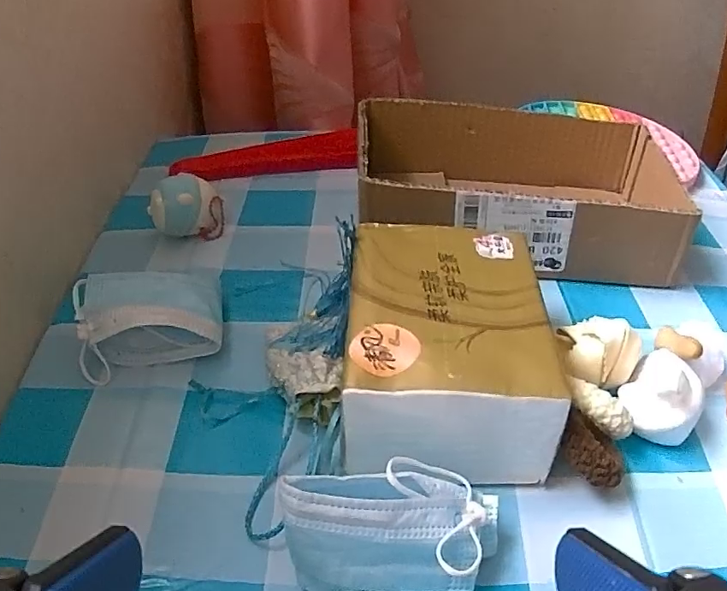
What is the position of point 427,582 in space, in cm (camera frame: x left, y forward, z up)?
(-2.5, 22.6, -10.9)

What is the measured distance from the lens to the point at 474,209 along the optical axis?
0.382 metres

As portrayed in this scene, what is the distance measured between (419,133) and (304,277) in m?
0.160

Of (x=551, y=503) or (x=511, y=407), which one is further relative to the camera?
(x=551, y=503)

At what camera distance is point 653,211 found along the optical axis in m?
0.375

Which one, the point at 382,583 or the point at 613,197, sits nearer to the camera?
the point at 382,583

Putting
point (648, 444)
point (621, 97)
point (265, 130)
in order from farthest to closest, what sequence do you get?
point (621, 97) → point (265, 130) → point (648, 444)

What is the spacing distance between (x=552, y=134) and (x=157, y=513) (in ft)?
1.310

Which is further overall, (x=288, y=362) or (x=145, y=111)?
(x=145, y=111)

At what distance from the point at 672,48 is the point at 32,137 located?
4.122 feet

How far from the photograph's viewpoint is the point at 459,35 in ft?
3.877

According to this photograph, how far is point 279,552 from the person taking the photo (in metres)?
0.254

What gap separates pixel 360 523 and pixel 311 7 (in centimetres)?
52.7

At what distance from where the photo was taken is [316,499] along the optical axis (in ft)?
0.721

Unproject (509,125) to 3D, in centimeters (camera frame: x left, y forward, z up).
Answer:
(-11.4, 48.3, 13.6)

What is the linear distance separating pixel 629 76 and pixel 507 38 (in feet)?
0.915

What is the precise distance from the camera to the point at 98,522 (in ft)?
0.864

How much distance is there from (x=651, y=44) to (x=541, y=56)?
0.244 m

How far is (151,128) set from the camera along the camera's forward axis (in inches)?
23.32

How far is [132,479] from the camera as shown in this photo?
11.16 inches

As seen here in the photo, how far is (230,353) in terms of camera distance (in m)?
0.357

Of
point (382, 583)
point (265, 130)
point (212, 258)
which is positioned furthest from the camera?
point (265, 130)

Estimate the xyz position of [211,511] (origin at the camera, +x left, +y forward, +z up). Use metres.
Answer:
(0.069, 0.271, -0.096)
